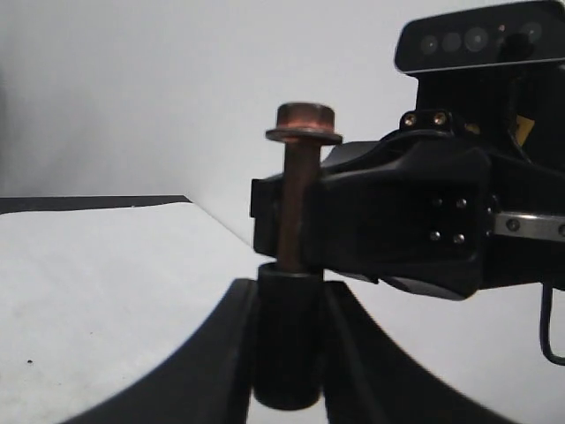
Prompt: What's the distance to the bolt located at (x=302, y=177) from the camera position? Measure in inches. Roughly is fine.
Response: 4 in

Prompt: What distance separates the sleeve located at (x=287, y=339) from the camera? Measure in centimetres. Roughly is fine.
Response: 11 cm

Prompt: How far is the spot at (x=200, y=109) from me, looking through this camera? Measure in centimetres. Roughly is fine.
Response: 88 cm

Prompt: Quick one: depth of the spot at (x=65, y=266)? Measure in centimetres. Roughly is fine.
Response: 52 cm

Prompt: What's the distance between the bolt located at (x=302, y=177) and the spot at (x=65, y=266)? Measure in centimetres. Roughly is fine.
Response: 49 cm

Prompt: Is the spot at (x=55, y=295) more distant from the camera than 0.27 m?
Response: yes

